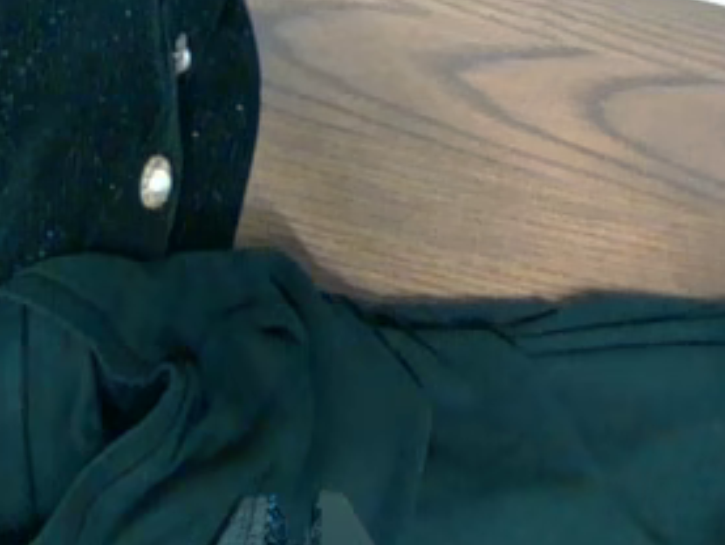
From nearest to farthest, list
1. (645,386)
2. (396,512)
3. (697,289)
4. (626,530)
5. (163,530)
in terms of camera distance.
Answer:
(163,530) → (396,512) → (626,530) → (645,386) → (697,289)

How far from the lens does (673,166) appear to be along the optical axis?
0.53 m

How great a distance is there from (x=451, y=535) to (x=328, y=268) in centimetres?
14.3

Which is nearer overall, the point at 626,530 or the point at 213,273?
the point at 213,273

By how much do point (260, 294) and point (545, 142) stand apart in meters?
0.21

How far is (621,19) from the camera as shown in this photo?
55.7cm

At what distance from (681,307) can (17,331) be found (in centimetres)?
35.0

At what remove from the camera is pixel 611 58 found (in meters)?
0.54

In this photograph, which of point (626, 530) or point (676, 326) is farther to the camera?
point (676, 326)

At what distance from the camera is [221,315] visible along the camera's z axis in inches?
14.87

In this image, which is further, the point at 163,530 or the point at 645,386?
the point at 645,386

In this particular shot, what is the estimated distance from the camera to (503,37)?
1.731 ft

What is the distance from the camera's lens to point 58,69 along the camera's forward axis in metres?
0.37

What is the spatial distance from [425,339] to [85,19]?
228mm

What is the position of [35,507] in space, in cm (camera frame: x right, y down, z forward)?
(-12.6, 9.0, 31.9)

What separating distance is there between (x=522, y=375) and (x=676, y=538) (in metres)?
0.10

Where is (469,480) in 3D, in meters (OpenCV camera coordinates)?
(0.049, 0.097, 0.410)

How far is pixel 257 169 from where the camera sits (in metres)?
0.46

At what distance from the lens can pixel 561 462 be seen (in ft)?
1.40

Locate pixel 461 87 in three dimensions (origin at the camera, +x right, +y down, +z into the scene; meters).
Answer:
(0.057, -0.110, 0.508)

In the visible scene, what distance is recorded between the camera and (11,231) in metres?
0.35

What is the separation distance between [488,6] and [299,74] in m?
0.14

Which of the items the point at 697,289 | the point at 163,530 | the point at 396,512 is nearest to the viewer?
the point at 163,530
